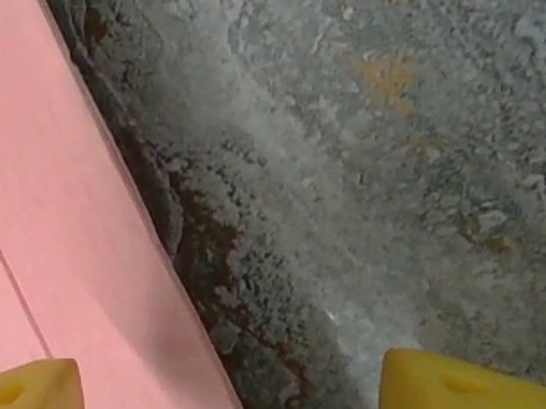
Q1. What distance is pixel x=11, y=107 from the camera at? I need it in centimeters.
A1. It's 11.5 centimeters away.

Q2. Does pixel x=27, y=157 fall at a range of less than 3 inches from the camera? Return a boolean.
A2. false

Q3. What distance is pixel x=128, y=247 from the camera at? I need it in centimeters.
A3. The camera is 11.3 centimeters from pixel x=128, y=247.

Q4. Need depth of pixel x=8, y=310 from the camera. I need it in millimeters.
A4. 128 millimeters, roughly.

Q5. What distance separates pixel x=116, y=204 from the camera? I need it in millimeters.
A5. 112 millimeters, roughly.

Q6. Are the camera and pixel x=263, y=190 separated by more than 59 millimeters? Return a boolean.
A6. true

